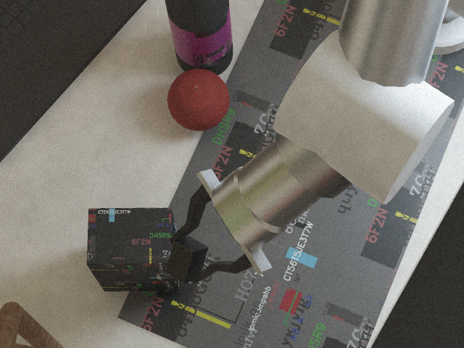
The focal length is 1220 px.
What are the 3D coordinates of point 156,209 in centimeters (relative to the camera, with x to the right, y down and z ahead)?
(-8.6, 4.0, 140.3)

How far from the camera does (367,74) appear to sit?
1.03m

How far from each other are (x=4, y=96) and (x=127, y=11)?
0.645ft

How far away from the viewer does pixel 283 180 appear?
3.613 ft

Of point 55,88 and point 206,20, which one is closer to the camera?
point 206,20

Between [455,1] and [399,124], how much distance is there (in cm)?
48.0

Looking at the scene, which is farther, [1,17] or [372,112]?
[1,17]

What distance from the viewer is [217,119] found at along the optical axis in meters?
1.54

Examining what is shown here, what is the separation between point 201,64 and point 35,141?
0.786 ft

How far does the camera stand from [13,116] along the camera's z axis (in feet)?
5.22

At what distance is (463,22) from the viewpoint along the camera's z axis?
5.192 ft

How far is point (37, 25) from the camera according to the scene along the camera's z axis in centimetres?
162.9

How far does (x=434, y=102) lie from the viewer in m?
1.04

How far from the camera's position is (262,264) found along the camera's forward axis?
3.832 feet

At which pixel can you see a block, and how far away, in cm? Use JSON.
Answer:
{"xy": [186, 259], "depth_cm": 120.7}

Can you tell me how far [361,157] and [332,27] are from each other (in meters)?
0.61

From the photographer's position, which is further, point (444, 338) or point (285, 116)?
point (444, 338)

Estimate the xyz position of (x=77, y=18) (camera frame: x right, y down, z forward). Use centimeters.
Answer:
(-20.6, -20.7, 163.0)
